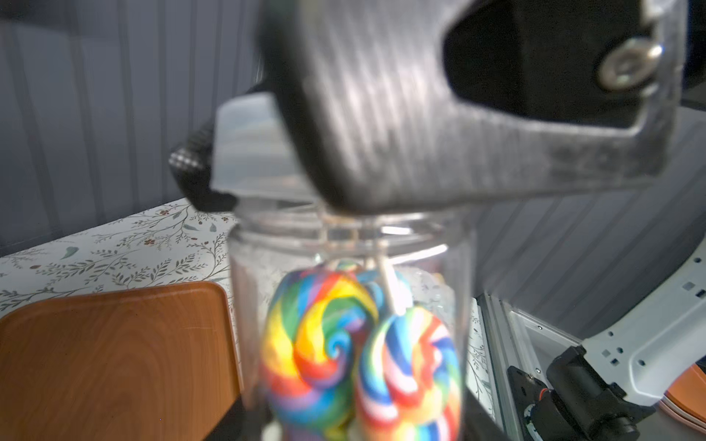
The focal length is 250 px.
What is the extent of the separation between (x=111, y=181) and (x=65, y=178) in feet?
0.190

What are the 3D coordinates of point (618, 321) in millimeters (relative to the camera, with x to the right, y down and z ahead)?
(316, 113, 294)

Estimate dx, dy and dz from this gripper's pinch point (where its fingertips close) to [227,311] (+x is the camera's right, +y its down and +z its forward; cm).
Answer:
(-18.2, 7.5, 26.5)

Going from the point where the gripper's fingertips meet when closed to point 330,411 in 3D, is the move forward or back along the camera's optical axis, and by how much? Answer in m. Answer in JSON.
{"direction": "back", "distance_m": 0.041}

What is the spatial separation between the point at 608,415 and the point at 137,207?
78.0cm

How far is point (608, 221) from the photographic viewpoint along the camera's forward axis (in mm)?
512

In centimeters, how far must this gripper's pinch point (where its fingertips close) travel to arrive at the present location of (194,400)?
27.9

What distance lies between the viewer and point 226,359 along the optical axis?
31.3cm

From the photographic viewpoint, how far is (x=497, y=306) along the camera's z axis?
61.4cm

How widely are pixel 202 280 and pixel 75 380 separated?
0.546 feet

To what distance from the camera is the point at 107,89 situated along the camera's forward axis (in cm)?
36.9

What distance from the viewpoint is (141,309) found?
32.8 centimetres

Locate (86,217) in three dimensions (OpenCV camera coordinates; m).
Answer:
(-0.446, -0.003, 0.413)

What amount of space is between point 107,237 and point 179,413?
317mm

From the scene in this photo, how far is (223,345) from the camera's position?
12.76 inches

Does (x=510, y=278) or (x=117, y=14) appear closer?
(x=117, y=14)

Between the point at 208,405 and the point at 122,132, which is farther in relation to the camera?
the point at 122,132

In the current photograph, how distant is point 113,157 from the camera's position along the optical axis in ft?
1.349

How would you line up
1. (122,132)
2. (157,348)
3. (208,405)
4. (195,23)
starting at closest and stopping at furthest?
(208,405) → (157,348) → (122,132) → (195,23)

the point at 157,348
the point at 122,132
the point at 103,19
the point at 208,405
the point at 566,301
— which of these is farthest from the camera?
the point at 566,301

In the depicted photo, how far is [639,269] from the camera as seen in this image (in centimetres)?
52.5

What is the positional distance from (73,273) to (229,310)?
0.704 ft

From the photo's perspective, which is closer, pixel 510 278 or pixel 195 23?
pixel 195 23

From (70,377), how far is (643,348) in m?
0.606

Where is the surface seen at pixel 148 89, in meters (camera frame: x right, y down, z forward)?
(-0.347, -0.207, 0.418)

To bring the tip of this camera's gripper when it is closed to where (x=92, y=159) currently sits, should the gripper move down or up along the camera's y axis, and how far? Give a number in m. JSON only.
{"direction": "up", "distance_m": 0.139}

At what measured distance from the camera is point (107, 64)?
35.8 centimetres
